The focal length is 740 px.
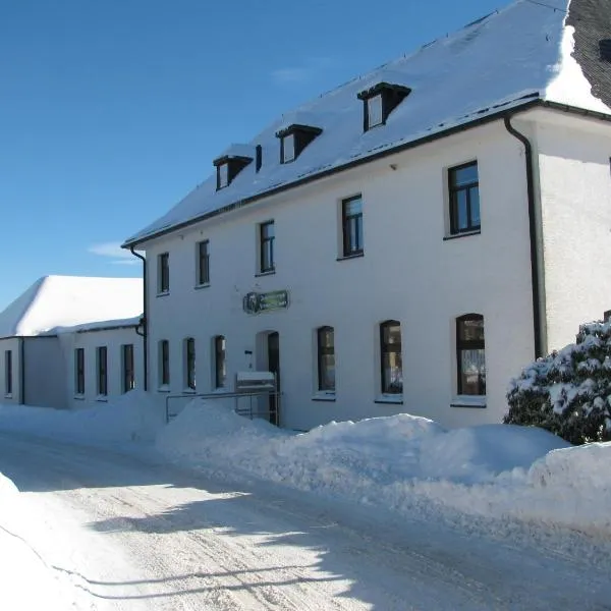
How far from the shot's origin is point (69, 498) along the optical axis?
984cm

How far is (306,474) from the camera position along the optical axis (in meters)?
10.2

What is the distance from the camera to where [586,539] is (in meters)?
6.56

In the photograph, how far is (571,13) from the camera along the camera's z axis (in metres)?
15.2

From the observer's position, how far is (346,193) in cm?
1634

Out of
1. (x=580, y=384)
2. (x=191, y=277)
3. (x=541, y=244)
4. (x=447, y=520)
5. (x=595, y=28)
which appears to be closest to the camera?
(x=447, y=520)

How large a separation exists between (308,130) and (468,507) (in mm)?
13725

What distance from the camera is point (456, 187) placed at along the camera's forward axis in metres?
14.0

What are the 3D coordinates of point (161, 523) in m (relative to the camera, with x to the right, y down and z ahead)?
(-1.58, 2.40, 8.18)

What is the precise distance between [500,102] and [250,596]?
9446 millimetres

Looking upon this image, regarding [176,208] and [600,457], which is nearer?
[600,457]

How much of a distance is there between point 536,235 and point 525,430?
4116mm

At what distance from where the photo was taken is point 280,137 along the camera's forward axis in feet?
65.9

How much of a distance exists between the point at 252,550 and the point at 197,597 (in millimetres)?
1290

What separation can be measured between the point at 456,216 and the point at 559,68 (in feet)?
10.1

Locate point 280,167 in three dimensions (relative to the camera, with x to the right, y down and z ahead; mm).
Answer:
(-659, -3643, 19641)

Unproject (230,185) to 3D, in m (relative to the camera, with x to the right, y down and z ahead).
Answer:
(-2.27, -3.62, 22.53)

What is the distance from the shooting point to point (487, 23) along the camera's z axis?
685 inches

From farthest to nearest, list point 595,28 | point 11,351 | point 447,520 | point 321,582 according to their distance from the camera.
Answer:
point 11,351 > point 595,28 > point 447,520 > point 321,582

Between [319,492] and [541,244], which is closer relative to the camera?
[319,492]

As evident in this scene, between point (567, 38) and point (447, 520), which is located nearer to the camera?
point (447, 520)

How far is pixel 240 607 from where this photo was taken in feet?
17.8

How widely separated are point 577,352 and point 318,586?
5.22m
